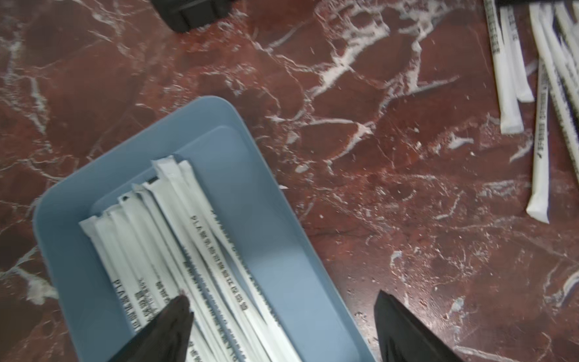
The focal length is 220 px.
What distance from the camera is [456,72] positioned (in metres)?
0.232

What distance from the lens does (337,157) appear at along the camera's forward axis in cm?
21.9

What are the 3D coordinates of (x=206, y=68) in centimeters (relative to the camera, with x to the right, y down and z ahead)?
(-9.0, -11.5, 23.6)

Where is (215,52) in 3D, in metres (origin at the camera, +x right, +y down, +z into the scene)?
(-0.081, -0.133, 0.239)

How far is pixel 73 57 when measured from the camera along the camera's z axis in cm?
24.0

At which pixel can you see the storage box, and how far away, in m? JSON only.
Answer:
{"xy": [276, 222], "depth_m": 0.206}

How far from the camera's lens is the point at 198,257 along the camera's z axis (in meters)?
0.198

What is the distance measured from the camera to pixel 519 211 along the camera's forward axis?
0.686 feet

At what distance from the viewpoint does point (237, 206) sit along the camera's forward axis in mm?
209

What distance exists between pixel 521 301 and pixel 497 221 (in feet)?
0.212

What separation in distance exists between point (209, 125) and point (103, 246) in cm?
14.3

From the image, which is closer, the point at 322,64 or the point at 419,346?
the point at 419,346

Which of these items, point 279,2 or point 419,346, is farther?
point 279,2

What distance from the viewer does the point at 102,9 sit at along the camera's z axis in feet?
0.819

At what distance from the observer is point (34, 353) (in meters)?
0.194

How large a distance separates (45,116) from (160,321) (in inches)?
11.42

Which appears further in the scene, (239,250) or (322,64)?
(322,64)

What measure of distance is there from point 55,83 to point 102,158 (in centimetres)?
14.6
